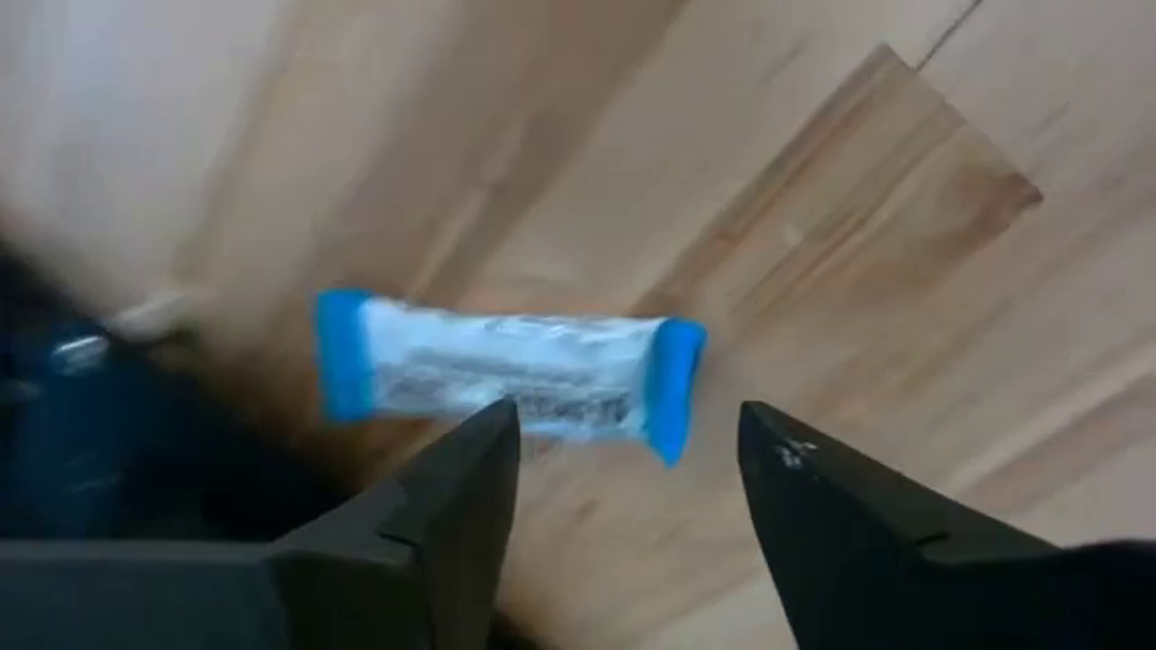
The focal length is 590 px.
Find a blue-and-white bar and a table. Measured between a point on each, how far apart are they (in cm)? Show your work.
Blue-and-white bar: pixel (506, 372), depth ≈ 13.9 cm
Table: pixel (851, 235), depth ≈ 12.4 cm
Gap across the image ≈ 8.1 cm
Depth gap = 13.9 − 12.4 = 1.5 cm
Total distance = √(gap across the image² + depth gap²) = √(8.1² + 1.5²) = 8.2 cm
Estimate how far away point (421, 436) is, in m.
0.167
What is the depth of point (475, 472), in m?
0.075
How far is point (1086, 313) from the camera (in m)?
0.120
